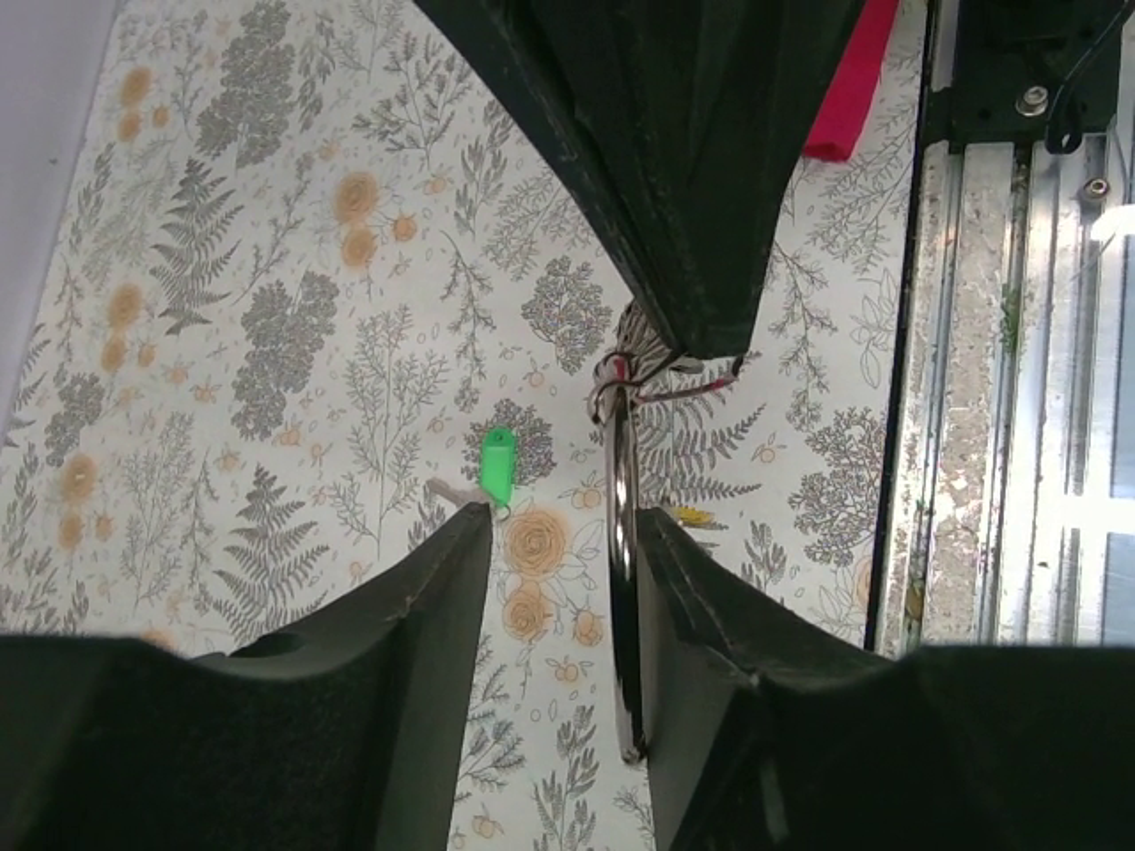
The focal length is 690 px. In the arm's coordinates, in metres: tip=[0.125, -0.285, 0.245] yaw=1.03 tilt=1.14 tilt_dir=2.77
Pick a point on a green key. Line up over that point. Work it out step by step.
Green key: at (499, 451)
Spot straight below the gripper: (718, 566)
Error right in the picture ≈ -0.127 m
Error up in the picture ≈ 0.070 m
Picture right, in the arm's axes = (cos(yaw), sin(yaw)) = (cos(1.03), sin(1.03)) = (0.515, 0.857)
Picture up, in the arm's axes = (-sin(yaw), cos(yaw)) = (-0.857, 0.515)
Move = error right * picture right + error up * picture up = -0.127 * (0.515, 0.857) + 0.070 * (-0.857, 0.515) = (-0.125, -0.073) m
Target = tip + move = (0.125, -0.285) + (-0.125, -0.073) = (0.000, -0.358) m
Length of the move = sqrt((-0.125)^2 + (-0.073)^2) = 0.145 m
Lined up to begin with (within 0.02 m)? 0.145 >= 0.02, so no
